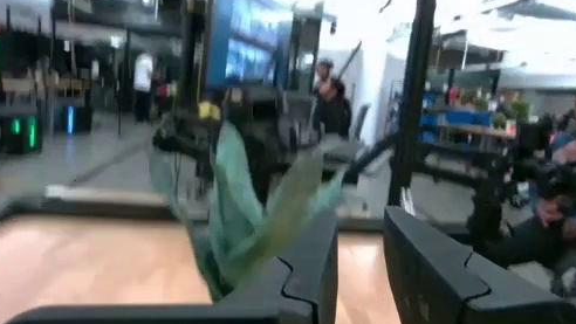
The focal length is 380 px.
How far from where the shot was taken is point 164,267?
1.911ft

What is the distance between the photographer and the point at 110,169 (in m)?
4.321

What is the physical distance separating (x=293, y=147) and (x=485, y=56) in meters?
4.963

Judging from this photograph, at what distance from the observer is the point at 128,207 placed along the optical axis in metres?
0.786

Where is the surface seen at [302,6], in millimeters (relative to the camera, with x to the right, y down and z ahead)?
(189, -1938, 4663)

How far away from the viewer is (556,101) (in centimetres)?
435.3

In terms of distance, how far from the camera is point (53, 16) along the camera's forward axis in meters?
5.024

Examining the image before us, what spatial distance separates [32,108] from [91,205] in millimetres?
4838

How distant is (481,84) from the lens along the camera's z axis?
4.797 metres

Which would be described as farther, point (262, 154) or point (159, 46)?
point (159, 46)

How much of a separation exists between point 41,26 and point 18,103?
42.52 inches

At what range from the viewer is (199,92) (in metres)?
1.339

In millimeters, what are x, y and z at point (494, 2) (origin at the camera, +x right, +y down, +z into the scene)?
(2242, -1730, 3859)

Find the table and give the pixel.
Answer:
(372,301)

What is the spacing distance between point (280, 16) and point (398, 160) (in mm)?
1179

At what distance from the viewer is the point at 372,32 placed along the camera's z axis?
15.413ft

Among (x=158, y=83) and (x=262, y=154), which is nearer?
(x=262, y=154)

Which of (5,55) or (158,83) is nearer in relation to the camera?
(5,55)
